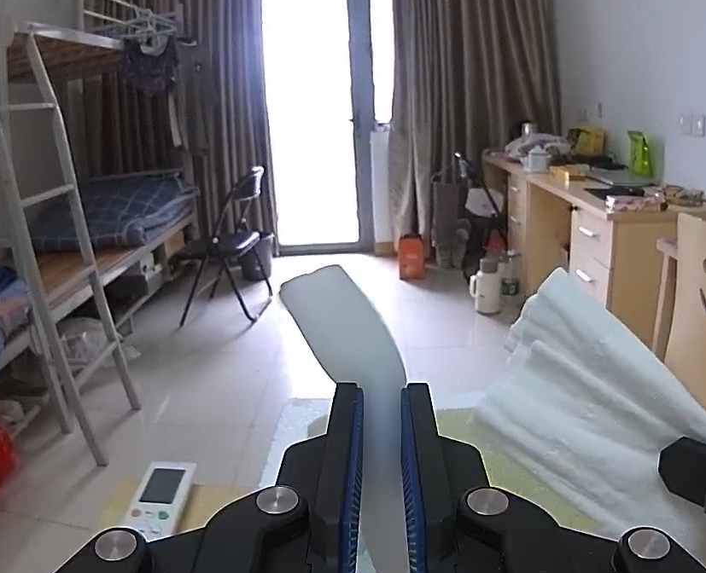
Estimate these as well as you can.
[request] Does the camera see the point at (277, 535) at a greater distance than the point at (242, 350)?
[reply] No.
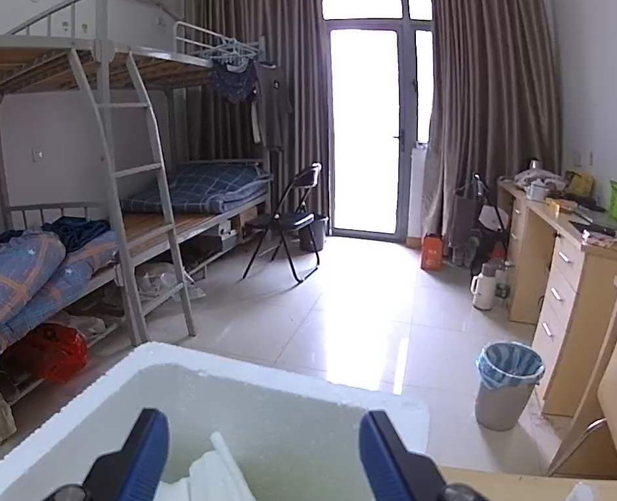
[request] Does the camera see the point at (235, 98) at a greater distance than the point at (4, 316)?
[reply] Yes.
